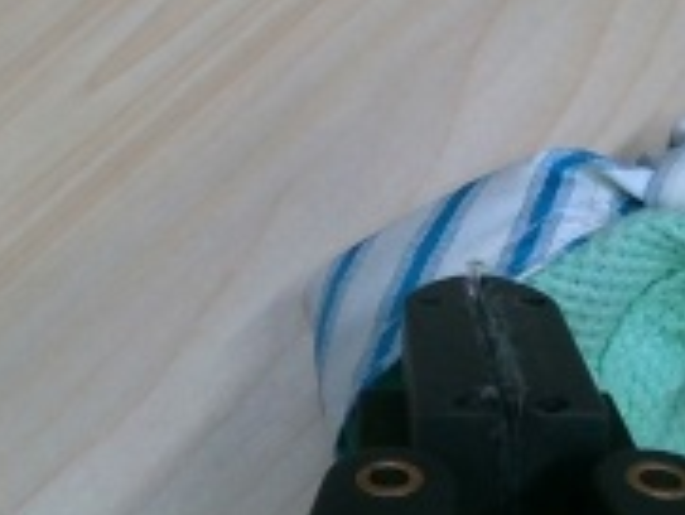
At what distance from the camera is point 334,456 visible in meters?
0.138

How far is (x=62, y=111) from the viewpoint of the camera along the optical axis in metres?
0.172

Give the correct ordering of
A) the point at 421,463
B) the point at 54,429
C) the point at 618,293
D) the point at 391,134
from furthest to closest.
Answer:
1. the point at 391,134
2. the point at 54,429
3. the point at 618,293
4. the point at 421,463

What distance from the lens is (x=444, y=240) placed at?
0.415ft

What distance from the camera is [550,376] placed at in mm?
80

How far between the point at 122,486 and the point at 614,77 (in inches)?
4.88

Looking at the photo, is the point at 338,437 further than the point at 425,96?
No

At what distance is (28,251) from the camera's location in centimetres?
15.8

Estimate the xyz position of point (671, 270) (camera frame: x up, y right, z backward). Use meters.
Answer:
(-0.002, 0.051, -0.124)

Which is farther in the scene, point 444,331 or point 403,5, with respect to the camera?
point 403,5

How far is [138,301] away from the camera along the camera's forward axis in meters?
0.153

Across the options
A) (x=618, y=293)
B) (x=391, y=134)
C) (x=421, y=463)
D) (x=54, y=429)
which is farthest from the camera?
(x=391, y=134)

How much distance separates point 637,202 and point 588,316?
0.97 inches

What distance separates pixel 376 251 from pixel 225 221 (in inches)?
1.46

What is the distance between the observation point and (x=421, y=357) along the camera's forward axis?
85 millimetres

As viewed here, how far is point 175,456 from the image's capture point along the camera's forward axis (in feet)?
0.460

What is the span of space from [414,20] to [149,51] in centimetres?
5.6

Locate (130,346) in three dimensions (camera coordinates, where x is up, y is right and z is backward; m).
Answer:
(-0.016, -0.037, -0.149)

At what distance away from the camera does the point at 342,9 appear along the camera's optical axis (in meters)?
0.179

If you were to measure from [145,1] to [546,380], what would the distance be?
138 millimetres

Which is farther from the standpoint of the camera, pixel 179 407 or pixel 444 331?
pixel 179 407

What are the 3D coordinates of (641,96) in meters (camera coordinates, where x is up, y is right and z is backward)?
(0.033, 0.062, -0.167)
